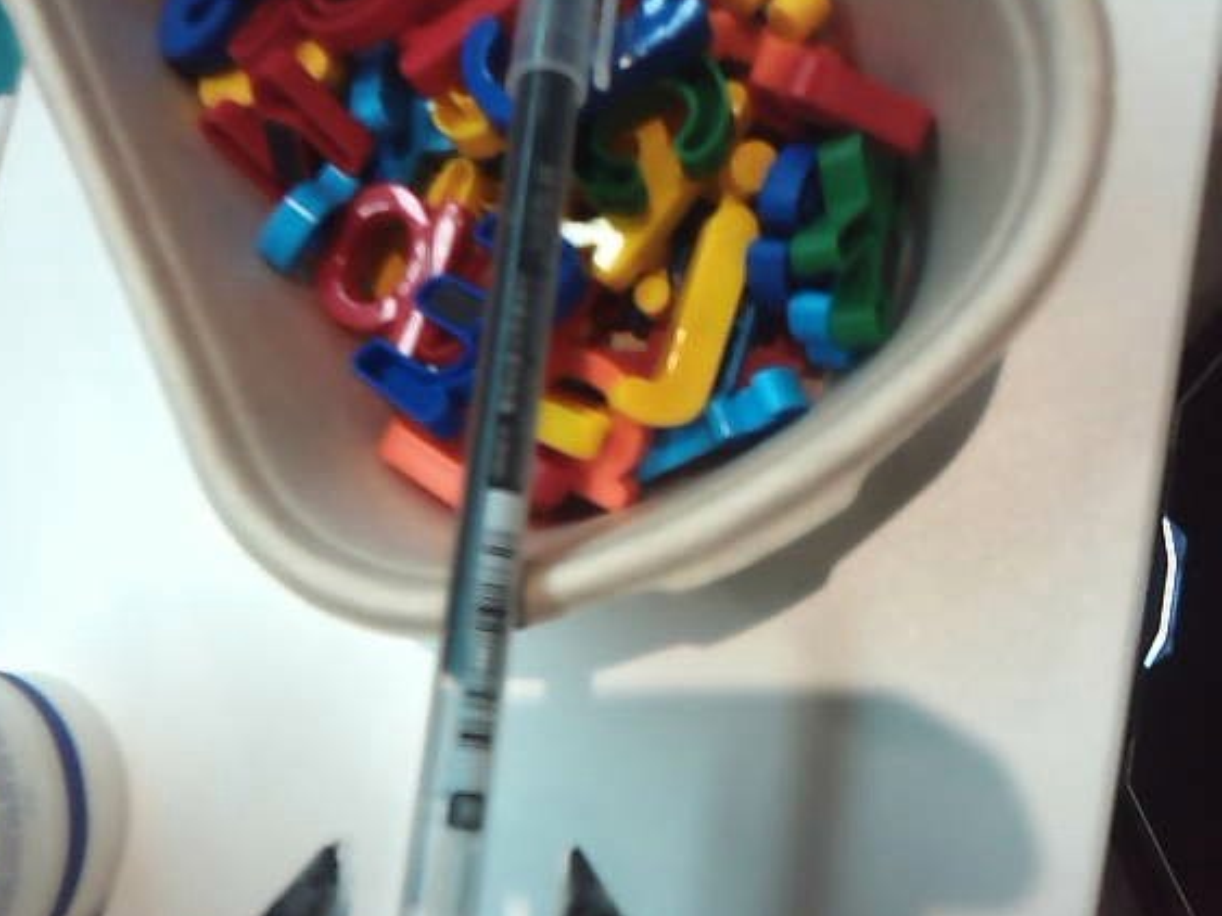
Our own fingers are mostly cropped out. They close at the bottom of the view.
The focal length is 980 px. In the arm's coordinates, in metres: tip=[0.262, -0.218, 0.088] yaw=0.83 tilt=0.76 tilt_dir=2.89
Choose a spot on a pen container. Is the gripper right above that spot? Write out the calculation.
Pen container: pixel (1001, 51)
Where the gripper would land: (449, 888)
Error right in the image ≈ 0.052 m
Error up in the image ≈ 0.088 m
Image right, in the arm's axes = (cos(yaw), sin(yaw)) = (cos(0.83), sin(0.83)) = (0.675, 0.738)
Image up, in the arm's axes = (-sin(yaw), cos(yaw)) = (-0.738, 0.675)
Move = error right × image right + error up × image up = 0.052 × (0.675, 0.738) + 0.088 × (-0.738, 0.675) = (-0.030, 0.098) m
Goal = tip + move = (0.262, -0.218) + (-0.030, 0.098) = (0.232, -0.120) m
Distance to move = √((-0.030)² + 0.098²) = 0.102 m
Lined up (within 0.02 m)? 0.102 ≥ 0.02, so no
